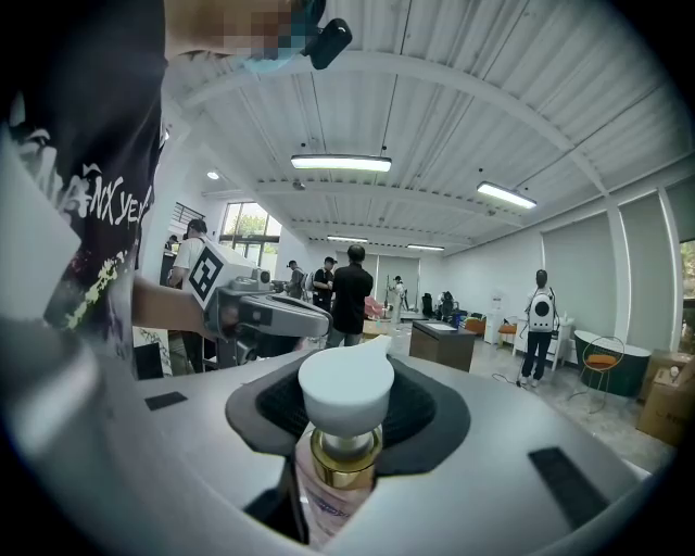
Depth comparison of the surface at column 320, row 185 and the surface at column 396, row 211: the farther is the surface at column 396, row 211.
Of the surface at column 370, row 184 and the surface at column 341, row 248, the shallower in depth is the surface at column 370, row 184.
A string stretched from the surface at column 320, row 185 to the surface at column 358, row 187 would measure 2 feet.
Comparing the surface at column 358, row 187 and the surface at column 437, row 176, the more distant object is the surface at column 358, row 187.
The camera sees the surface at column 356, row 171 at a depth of 8 feet.
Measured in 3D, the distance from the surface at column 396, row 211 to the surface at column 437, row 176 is 5 feet.
